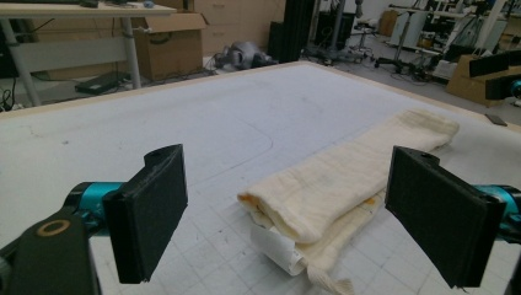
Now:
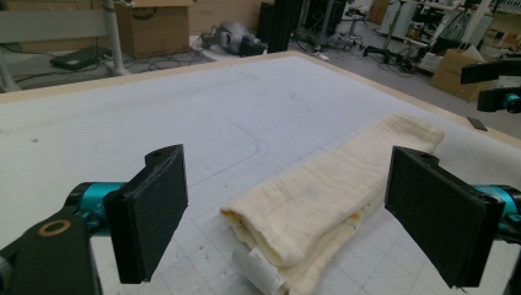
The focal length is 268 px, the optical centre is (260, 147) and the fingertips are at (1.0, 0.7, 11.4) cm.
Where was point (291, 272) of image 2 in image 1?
[309, 251]
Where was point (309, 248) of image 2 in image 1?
[325, 229]
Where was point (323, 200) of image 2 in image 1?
[338, 186]
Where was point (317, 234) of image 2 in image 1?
[333, 215]
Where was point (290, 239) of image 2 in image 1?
[306, 220]
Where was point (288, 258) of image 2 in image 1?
[304, 235]
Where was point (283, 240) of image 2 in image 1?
[300, 220]
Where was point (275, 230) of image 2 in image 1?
[291, 211]
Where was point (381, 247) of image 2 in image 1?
[399, 231]
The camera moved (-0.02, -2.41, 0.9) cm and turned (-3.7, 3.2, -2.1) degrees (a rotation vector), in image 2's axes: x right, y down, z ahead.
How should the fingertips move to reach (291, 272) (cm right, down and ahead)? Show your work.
Match in image 1: (309, 251)
Lens distortion: small
With the camera's turn undone = (309, 251) rotated by (3.7, -3.2, 2.1) degrees = (289, 232)
Parallax in y = 232 - 272 = -40 px
Pixels from centre = 232 - 147 = 85 px
Depth = (focal length × move down - pixels from centre × move ahead) / parallax = (268 × (-2.41) - 85 × 0.9) / (-40) = (-645.88 - 76.5) / (-40) = -722.38 / (-40) = 18.1 cm
Right of the camera = (x - centre x) × depth / focal length = (291 - 260) × 18.1 / 268 = 2.1 cm
Down from the camera = (y - centre y) × depth / focal length = (272 - 147) × 18.1 / 268 = 8.4 cm
From the fingertips = (right, down, depth) - fingertips = (2.1, 8.4, 18.1) - (1.0, 0.7, 11.4) = (1.1, 7.7, 6.7) cm
Between the fingers? no
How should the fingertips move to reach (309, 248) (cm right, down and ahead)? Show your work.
Match in image 1: (325, 229)
Lens distortion: small
With the camera's turn undone = (325, 229) rotated by (3.7, -3.2, 2.1) degrees = (306, 212)
Parallax in y = 212 - 248 = -36 px
Pixels from centre = 212 - 147 = 65 px
Depth = (focal length × move down - pixels from centre × move ahead) / parallax = (268 × (-2.41) - 65 × 0.9) / (-36) = (-645.88 - 58.5) / (-36) = -704.38 / (-36) = 19.6 cm
Right of the camera = (x - centre x) × depth / focal length = (309 - 260) × 19.6 / 268 = 3.6 cm
Down from the camera = (y - centre y) × depth / focal length = (248 - 147) × 19.6 / 268 = 7.4 cm
From the fingertips = (right, down, depth) - fingertips = (3.6, 7.4, 19.6) - (1.0, 0.7, 11.4) = (2.6, 6.7, 8.2) cm
Between the fingers? no
